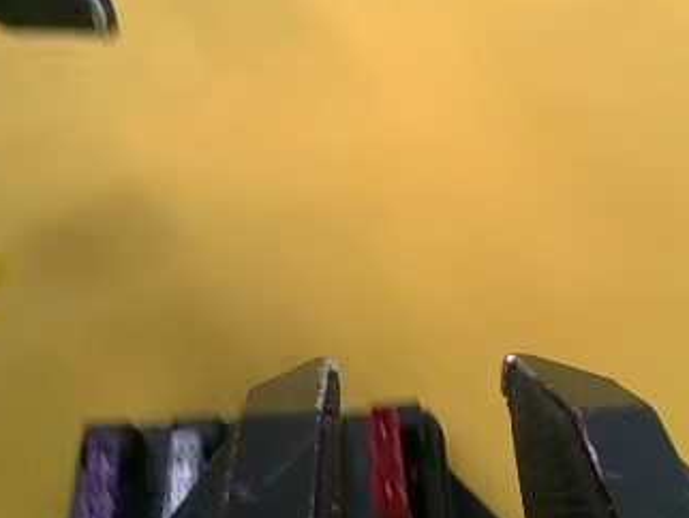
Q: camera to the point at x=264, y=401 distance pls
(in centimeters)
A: Somewhere near 8.0 centimeters.
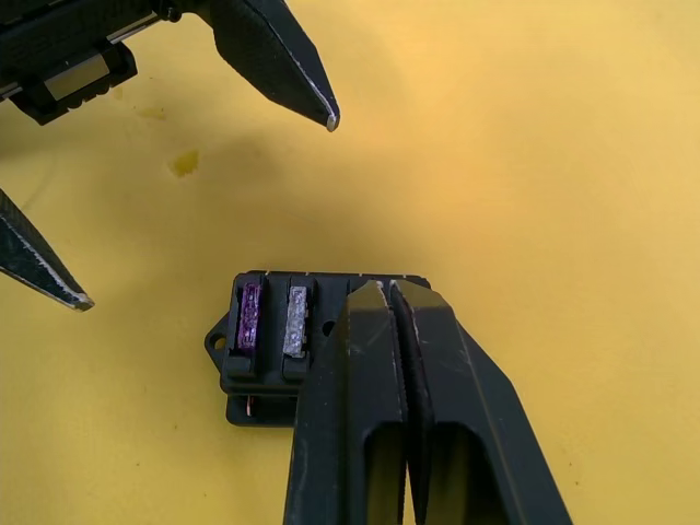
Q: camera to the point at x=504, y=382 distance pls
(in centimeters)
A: Somewhere near 6.6 centimeters.
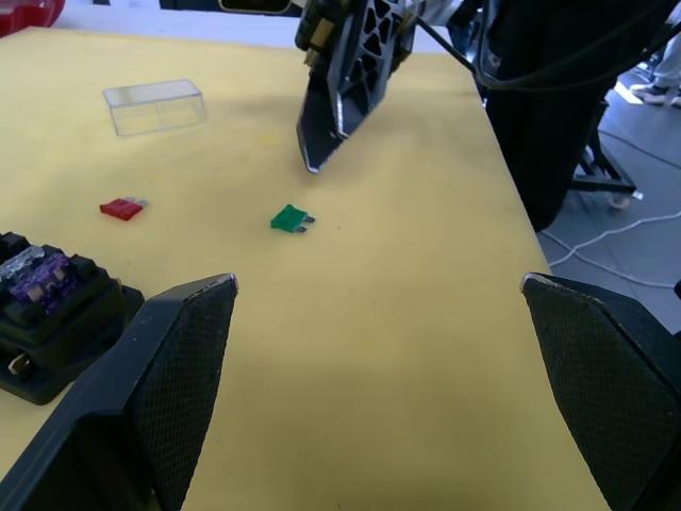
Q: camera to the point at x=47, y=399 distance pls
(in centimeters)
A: Somewhere near 14.4 centimeters.
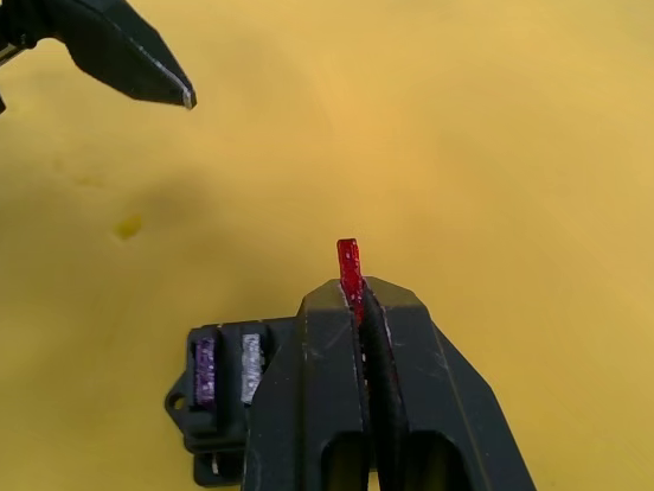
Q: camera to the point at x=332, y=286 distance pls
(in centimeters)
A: Somewhere near 9.3 centimeters.
